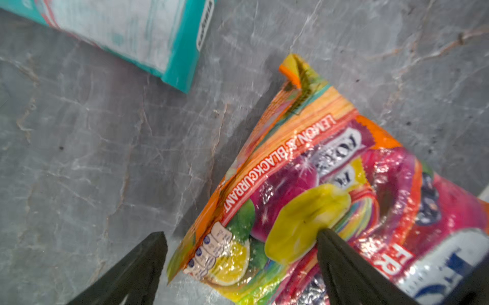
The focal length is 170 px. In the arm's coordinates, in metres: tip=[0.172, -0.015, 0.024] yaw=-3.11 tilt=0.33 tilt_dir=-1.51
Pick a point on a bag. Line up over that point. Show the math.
Bag: at (320, 172)
Spot straight below the gripper: (241, 245)
Offset right in the image: about 0.037 m
Offset up in the image: about 0.041 m
Image right, in the arm's axes = (cos(yaw), sin(yaw)) = (cos(-3.11), sin(-3.11)) = (-1.000, -0.032)
Image up, in the arm's axes = (-sin(yaw), cos(yaw)) = (0.032, -1.000)
Move = offset right * image right + offset up * image up = 0.037 * (-1.000, -0.032) + 0.041 * (0.032, -1.000) = (-0.036, -0.042) m
Goal = tip + move = (0.172, -0.015) + (-0.036, -0.042) = (0.136, -0.057) m
Distance to move = sqrt((-0.036)^2 + (-0.042)^2) = 0.055 m
Lined up to begin with (within 0.02 m)? 0.055 >= 0.02, so no
